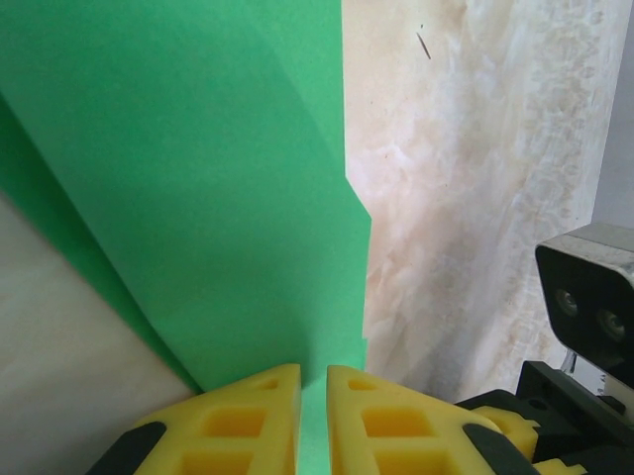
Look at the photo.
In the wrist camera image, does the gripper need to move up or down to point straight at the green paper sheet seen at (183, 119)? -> Up
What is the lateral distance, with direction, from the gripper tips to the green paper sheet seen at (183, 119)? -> Left by 21 mm
